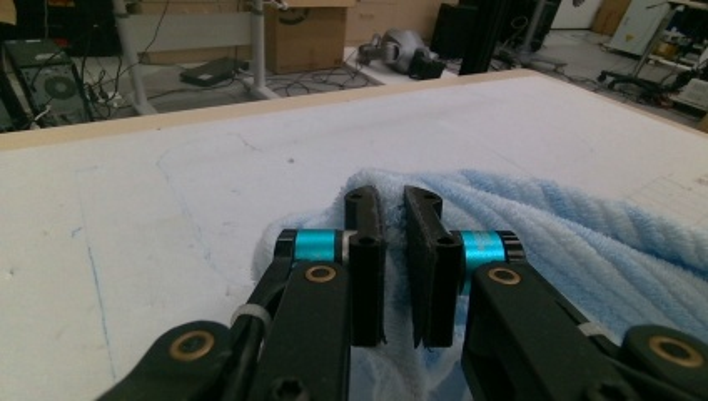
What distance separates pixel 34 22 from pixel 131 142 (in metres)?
2.263

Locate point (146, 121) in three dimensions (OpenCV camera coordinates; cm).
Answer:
(-18.9, -7.2, 32.7)

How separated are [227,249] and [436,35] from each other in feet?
9.872

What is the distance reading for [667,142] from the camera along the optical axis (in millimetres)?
439

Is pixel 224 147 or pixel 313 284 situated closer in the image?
pixel 313 284

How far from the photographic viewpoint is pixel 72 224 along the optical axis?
8.37 inches

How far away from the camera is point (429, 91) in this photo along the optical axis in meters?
0.486

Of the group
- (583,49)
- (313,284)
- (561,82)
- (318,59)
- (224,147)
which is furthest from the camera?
(583,49)

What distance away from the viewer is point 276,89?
208.9 centimetres

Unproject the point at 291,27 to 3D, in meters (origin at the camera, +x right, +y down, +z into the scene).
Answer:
(-0.382, -1.052, 2.195)

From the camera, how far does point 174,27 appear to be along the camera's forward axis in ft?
5.142

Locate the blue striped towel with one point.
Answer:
(585,243)

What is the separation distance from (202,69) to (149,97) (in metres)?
0.408

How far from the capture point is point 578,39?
419.6 centimetres

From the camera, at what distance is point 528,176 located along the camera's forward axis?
0.329 meters

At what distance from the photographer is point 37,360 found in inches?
5.89

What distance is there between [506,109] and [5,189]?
0.494 m

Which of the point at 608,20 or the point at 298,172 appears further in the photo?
the point at 608,20
